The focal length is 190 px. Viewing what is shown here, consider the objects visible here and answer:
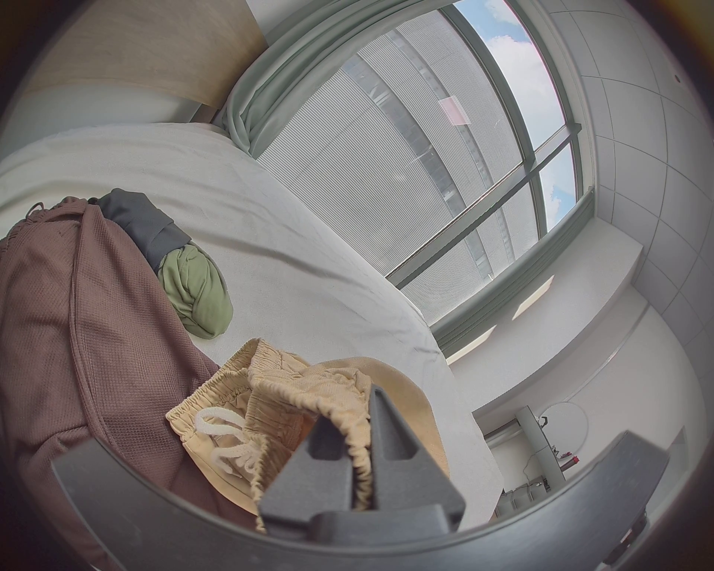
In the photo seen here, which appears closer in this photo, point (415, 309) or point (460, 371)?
point (415, 309)

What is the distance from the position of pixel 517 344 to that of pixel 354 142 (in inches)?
88.79

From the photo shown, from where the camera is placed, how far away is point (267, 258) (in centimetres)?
41.4

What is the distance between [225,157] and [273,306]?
648 mm

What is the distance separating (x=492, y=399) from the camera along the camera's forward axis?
146.8 centimetres

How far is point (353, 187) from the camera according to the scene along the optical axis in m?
1.137

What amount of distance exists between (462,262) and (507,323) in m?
0.956

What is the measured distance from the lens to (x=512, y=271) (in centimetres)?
155.1

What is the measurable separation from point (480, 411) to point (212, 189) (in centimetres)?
261.0

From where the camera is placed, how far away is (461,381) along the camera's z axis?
176.7cm

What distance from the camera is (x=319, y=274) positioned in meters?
0.579

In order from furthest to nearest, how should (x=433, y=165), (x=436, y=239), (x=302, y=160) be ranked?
(x=436, y=239) > (x=433, y=165) > (x=302, y=160)

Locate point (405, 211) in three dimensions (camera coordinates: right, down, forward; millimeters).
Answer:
(345, -528, 1306)

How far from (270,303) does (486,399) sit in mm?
2144

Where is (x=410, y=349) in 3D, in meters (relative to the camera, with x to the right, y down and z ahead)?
(0.230, 0.273, 0.789)

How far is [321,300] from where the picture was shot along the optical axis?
49.2cm

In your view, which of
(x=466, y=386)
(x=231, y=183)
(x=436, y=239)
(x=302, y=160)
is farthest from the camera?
(x=466, y=386)

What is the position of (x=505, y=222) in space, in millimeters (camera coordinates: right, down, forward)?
(1293, -551, 1384)

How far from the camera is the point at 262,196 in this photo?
1.995 ft

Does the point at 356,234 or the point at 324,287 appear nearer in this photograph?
the point at 324,287

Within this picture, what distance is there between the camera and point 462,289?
1719mm

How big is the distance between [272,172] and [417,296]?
4.736ft

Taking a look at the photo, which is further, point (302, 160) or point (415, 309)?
point (415, 309)
